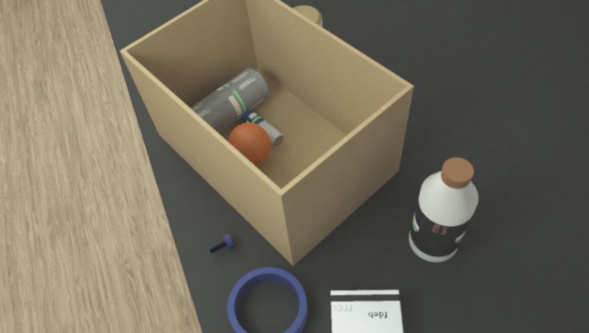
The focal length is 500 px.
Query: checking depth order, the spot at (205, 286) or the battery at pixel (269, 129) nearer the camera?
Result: the spot at (205, 286)
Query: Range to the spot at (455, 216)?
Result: 528 mm
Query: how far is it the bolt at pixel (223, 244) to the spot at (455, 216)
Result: 287 mm
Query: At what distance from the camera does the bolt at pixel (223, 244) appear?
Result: 641 mm
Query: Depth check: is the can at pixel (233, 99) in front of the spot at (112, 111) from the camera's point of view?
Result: yes
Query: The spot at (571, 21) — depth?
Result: 844 mm
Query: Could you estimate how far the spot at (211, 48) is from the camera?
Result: 727 mm
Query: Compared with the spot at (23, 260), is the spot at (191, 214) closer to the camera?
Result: yes
